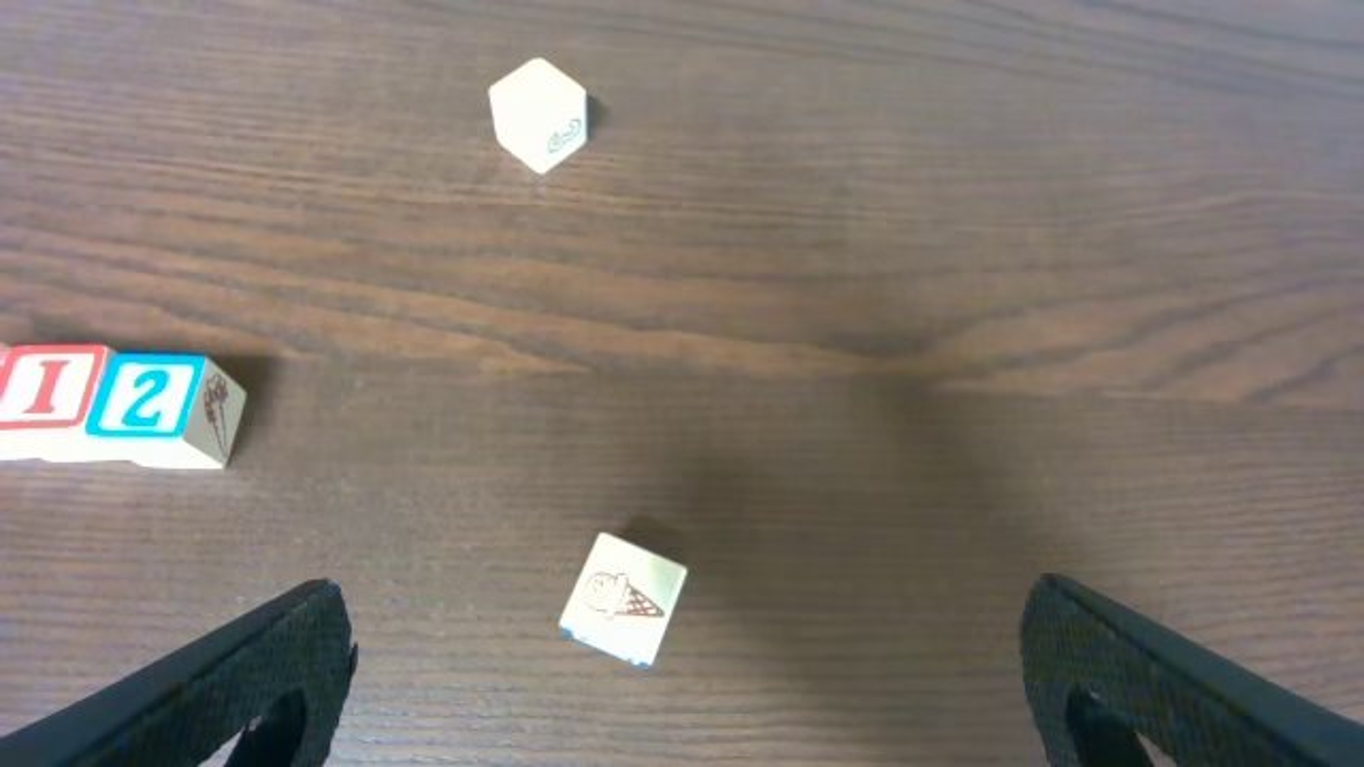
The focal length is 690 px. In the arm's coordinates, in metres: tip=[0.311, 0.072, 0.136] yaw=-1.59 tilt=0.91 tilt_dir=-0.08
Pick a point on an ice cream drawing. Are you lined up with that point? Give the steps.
Ice cream drawing: pixel (612, 597)
Going straight down, the gripper lands at: (639, 695)
Gap right in the picture ≈ -0.009 m
Gap up in the picture ≈ 0.025 m
Picture right, in the arm's axes = (cos(yaw), sin(yaw)) = (cos(-1.59), sin(-1.59)) = (-0.019, -1.000)
Picture up, in the arm's axes = (-sin(yaw), cos(yaw)) = (1.000, -0.019)
Move = gap right * picture right + gap up * picture up = -0.009 * (-0.019, -1.000) + 0.025 * (1.000, -0.019) = (0.025, 0.009) m
New position = tip + move = (0.311, 0.072) + (0.025, 0.009) = (0.336, 0.081) m
Distance to move = sqrt(0.025^2 + 0.009^2) = 0.027 m
Lined up (within 0.02 m)? 0.027 >= 0.02, so no
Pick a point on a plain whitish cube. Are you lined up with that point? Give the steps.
Plain whitish cube: pixel (538, 99)
Going straight down, the gripper lands at: (639, 695)
Gap right in the picture ≈ -0.050 m
Gap up in the picture ≈ 0.225 m
Picture right, in the arm's axes = (cos(yaw), sin(yaw)) = (cos(-1.59), sin(-1.59)) = (-0.019, -1.000)
Picture up, in the arm's axes = (-sin(yaw), cos(yaw)) = (1.000, -0.019)
Move = gap right * picture right + gap up * picture up = -0.050 * (-0.019, -1.000) + 0.225 * (1.000, -0.019) = (0.226, 0.046) m
New position = tip + move = (0.311, 0.072) + (0.226, 0.046) = (0.537, 0.118) m
Distance to move = sqrt(0.226^2 + 0.046^2) = 0.231 m
Lined up (within 0.02 m)? 0.231 >= 0.02, so no
